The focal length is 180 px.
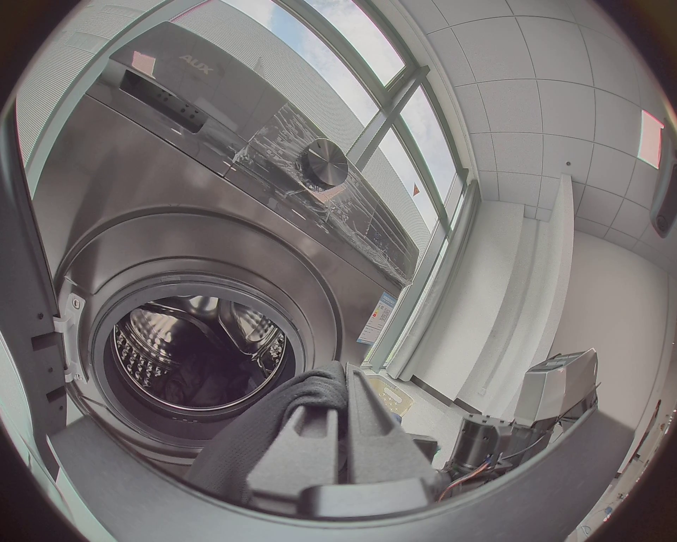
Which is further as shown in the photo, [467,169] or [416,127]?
[467,169]

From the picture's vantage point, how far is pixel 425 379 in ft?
6.299

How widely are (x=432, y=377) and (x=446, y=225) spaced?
6.181 ft

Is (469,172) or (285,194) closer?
(285,194)

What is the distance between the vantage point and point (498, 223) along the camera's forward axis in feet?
6.887

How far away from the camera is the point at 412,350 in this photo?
1885 millimetres

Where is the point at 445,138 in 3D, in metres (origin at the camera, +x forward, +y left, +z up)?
(1.693, -1.274, 1.580)

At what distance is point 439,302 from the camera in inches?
79.46

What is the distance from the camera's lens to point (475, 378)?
1.767m

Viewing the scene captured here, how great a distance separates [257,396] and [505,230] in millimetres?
3167

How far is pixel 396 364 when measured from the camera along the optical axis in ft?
6.192

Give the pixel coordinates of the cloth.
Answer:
(282,417)

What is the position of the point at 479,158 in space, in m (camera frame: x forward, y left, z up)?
(1.808, -1.872, 1.478)

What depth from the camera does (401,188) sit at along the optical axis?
1468 millimetres

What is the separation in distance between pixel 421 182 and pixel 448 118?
3.332ft

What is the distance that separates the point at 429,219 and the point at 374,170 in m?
1.069

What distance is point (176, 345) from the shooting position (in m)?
0.363

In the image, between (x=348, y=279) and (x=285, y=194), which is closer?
(x=285, y=194)
